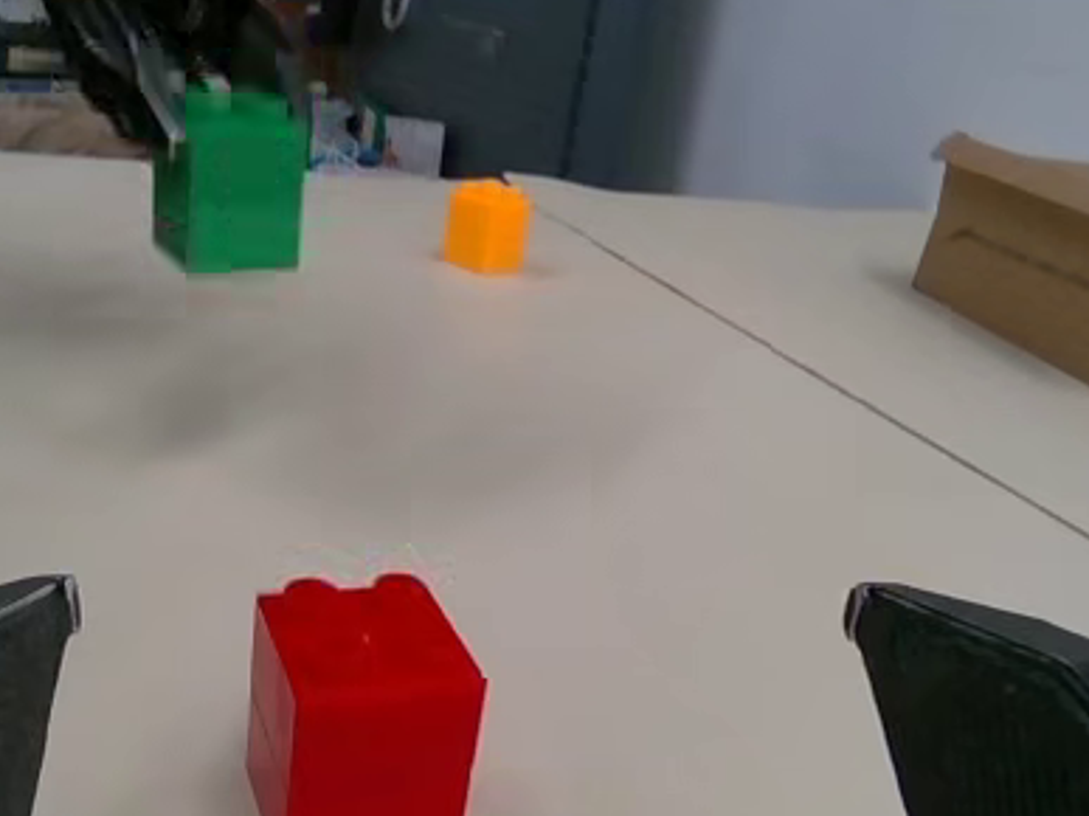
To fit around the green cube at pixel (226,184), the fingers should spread 0.04 metres.
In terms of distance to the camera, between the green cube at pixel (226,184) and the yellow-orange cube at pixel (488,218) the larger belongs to the yellow-orange cube.
